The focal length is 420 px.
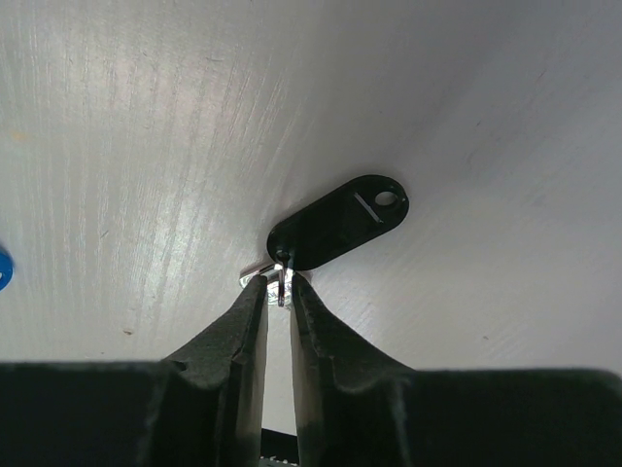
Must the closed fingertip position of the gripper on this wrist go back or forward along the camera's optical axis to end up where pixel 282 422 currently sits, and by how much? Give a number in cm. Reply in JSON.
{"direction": "forward", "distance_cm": 10.0}

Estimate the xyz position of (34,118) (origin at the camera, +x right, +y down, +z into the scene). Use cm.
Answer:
(-7.8, -3.3, 11.2)

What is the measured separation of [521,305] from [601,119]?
0.077 meters

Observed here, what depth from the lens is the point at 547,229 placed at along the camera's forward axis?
134 millimetres

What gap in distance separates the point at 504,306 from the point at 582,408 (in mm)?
139

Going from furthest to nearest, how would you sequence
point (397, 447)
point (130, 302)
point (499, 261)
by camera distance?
point (130, 302) → point (499, 261) → point (397, 447)

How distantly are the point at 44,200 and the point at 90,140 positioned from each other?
34 mm

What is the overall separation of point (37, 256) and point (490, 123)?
16.0 centimetres

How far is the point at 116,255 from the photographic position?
0.150 metres

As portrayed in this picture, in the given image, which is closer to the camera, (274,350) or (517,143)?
(517,143)

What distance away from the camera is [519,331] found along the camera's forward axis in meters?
0.172

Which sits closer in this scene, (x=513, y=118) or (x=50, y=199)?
(x=513, y=118)

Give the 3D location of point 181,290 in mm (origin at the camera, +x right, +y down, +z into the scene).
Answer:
(-52, 23, 163)

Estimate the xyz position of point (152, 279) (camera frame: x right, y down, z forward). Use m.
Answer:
(-0.062, 0.018, 0.159)

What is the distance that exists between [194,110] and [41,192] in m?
0.064

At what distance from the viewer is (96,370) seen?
1.28 inches

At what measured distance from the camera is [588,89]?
0.104 m

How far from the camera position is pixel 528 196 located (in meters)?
0.126

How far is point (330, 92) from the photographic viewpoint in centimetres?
10.5

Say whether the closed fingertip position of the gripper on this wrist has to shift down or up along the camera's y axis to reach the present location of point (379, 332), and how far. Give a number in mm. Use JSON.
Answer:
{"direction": "down", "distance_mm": 24}

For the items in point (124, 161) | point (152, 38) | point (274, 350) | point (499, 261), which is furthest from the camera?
point (274, 350)

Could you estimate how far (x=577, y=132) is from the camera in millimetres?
111

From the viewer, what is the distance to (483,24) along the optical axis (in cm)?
9.4

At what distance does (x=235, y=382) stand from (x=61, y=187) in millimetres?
105

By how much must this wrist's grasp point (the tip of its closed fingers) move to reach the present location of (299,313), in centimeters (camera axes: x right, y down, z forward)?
(0.9, 0.3, -4.3)

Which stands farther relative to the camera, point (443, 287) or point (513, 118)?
point (443, 287)

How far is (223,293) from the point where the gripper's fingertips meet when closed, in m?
0.027
